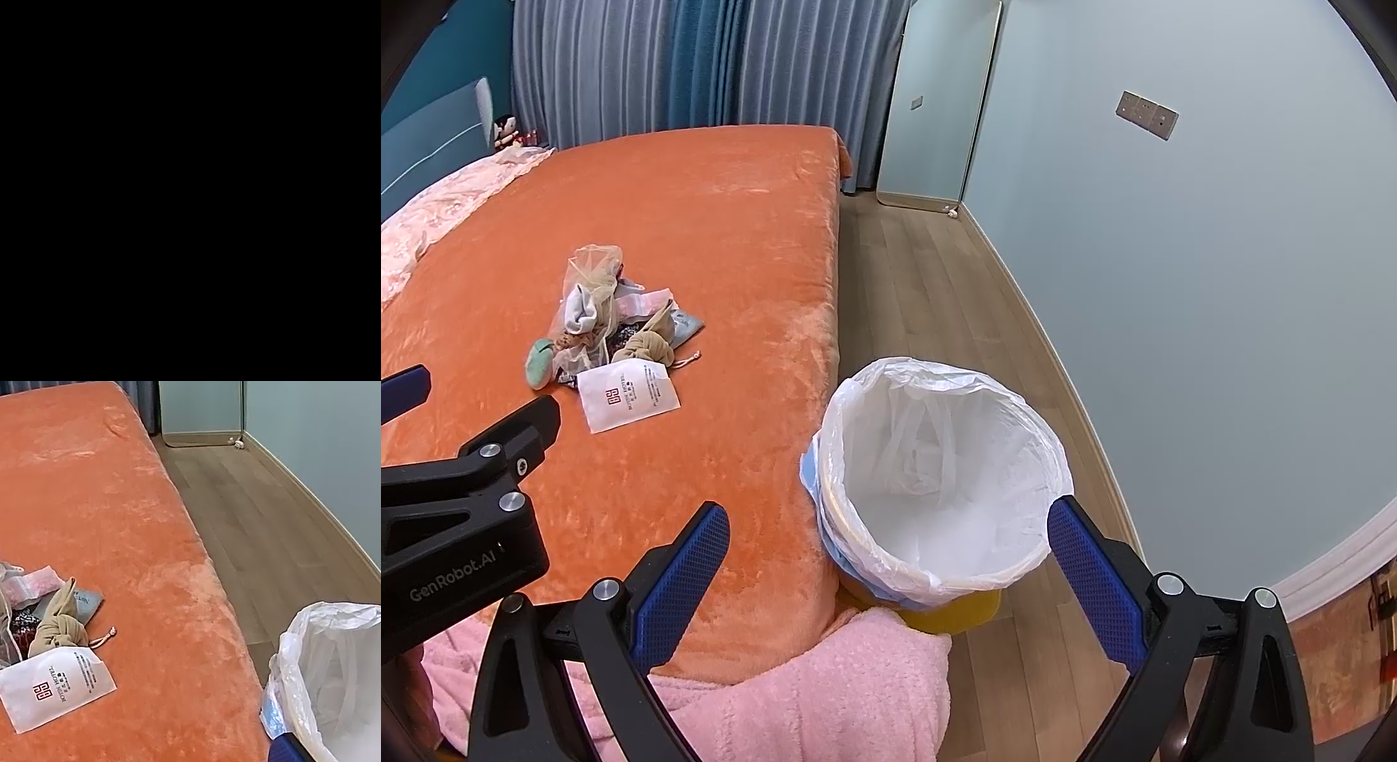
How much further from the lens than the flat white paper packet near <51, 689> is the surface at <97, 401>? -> 88.5 cm
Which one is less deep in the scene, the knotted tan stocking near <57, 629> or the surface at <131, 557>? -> the knotted tan stocking near <57, 629>
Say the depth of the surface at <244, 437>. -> 223.5 cm
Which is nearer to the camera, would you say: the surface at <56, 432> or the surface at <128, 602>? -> the surface at <128, 602>
